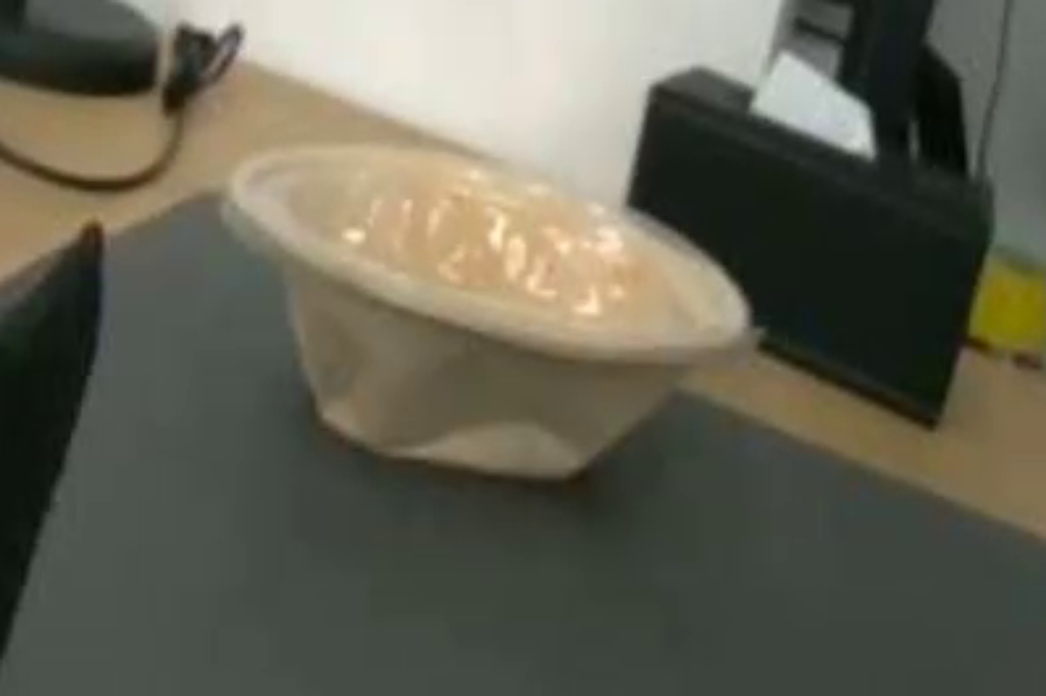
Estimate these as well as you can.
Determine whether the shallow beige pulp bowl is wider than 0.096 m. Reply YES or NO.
YES
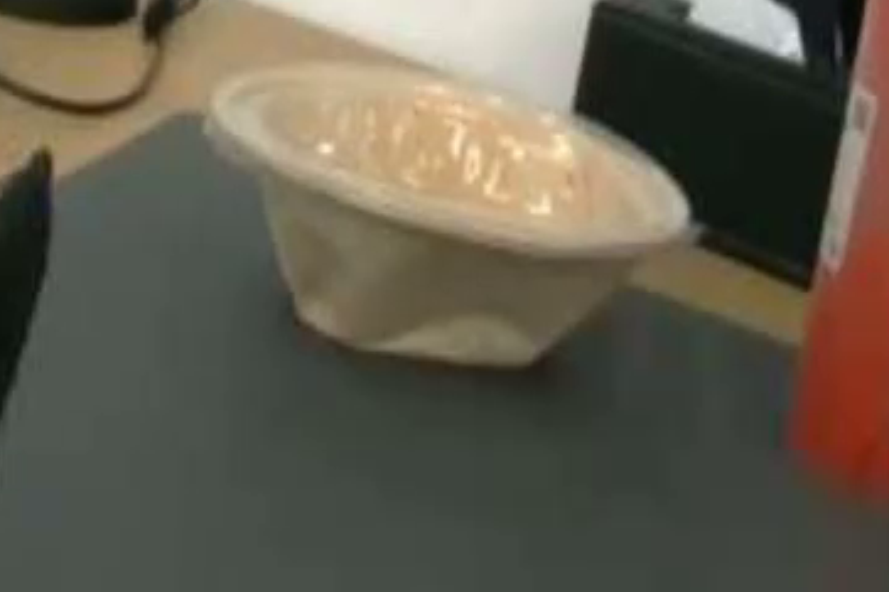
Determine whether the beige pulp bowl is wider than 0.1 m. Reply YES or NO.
YES
